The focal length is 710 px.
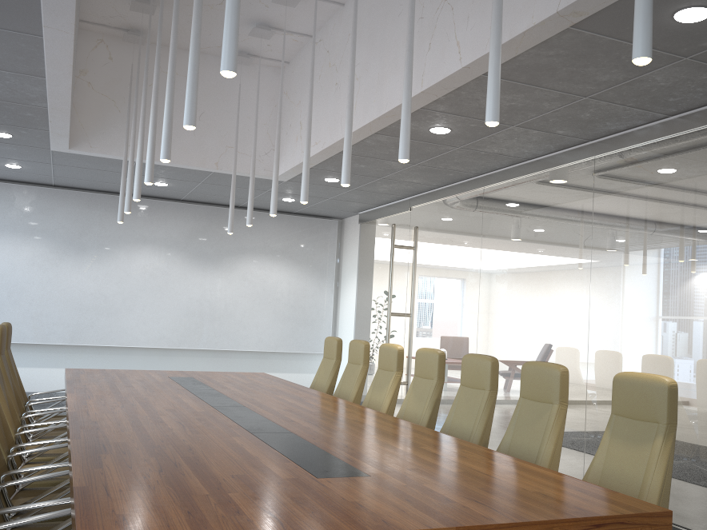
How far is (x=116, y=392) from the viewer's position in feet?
19.7

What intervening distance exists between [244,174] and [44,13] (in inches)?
196

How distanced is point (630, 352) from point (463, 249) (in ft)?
10.5

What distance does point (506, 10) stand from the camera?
4.69 m

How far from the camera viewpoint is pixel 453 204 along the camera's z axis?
9.48 meters

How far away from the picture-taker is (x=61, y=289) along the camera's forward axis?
11368mm

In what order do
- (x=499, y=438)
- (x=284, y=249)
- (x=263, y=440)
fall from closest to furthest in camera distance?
(x=263, y=440) < (x=499, y=438) < (x=284, y=249)

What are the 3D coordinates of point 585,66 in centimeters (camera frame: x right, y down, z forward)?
(165, -141, 504)

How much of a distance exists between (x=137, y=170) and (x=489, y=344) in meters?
4.42

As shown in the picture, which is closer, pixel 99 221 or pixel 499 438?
pixel 499 438

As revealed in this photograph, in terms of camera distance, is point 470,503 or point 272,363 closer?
point 470,503

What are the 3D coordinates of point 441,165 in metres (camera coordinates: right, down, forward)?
(1.04, -1.18, 8.45)

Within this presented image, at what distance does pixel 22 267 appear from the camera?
36.7ft

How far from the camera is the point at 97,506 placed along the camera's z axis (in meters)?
2.56

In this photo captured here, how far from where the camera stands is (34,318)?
1120cm

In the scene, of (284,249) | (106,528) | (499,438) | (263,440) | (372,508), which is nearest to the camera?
(106,528)

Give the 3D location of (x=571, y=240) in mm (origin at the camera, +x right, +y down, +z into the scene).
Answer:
(2221, -252, 7187)

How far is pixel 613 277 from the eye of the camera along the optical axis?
6579 millimetres

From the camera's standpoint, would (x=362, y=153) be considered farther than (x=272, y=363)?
No

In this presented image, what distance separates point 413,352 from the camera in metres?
10.2

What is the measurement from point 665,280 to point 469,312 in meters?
3.14

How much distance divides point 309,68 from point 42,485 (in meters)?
5.74

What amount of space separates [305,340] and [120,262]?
3473 mm
